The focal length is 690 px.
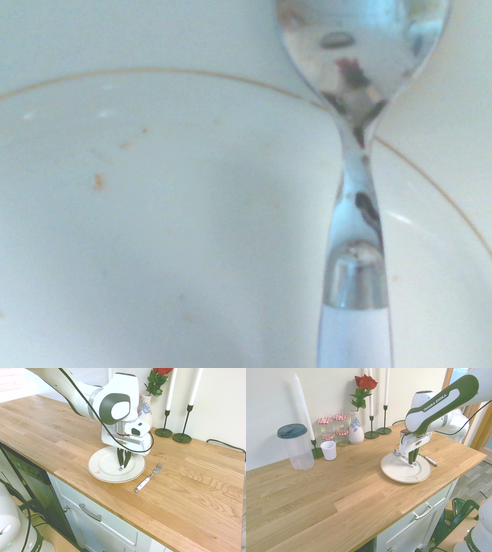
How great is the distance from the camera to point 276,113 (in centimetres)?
16.2

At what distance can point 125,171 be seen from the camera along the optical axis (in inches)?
6.35

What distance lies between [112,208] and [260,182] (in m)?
0.036

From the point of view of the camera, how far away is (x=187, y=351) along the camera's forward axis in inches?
6.37

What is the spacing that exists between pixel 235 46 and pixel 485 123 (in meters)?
0.059

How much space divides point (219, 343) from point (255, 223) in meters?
0.029

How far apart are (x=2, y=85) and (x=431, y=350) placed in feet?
0.384

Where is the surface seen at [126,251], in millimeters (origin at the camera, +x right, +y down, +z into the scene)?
(-28, 16, 161)

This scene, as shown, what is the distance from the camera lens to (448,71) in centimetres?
15.9

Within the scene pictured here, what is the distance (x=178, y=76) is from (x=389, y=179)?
0.055 m

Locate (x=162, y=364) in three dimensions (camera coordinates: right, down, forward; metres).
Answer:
(-0.019, 0.042, 0.161)

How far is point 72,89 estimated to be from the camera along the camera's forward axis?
156mm

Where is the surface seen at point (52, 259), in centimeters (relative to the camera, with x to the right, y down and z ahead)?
(-4.5, 1.8, 15.9)

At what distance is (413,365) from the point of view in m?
0.169

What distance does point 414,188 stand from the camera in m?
0.166

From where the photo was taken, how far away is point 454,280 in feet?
0.553

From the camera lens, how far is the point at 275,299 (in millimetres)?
164

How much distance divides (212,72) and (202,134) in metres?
0.015
